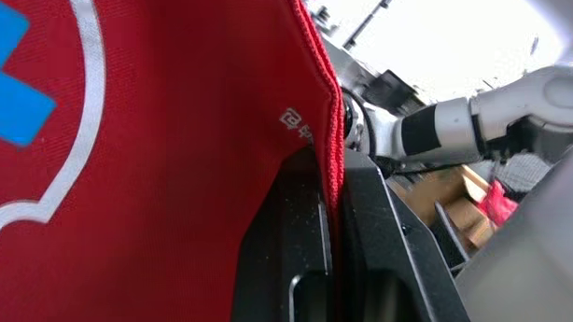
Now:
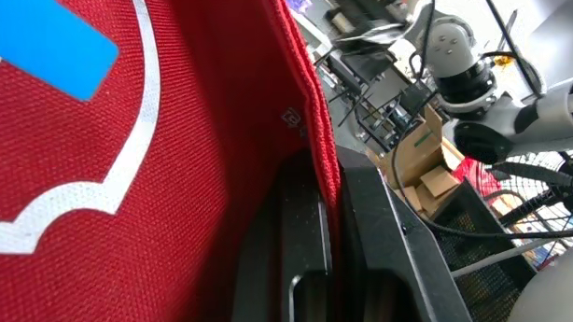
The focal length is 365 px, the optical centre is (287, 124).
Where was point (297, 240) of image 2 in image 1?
on the gripper
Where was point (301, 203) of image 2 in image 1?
on the gripper
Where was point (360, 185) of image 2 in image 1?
on the gripper
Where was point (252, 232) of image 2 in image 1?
on the gripper
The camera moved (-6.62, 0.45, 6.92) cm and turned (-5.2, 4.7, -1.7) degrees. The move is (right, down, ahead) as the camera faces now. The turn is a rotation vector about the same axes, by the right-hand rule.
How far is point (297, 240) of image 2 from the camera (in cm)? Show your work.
Match in image 1: it moves with the camera, so can't triangulate
Estimated depth ≈ 6.1 cm
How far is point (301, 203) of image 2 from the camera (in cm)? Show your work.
Match in image 1: it moves with the camera, so can't triangulate
Estimated depth ≈ 6.8 cm
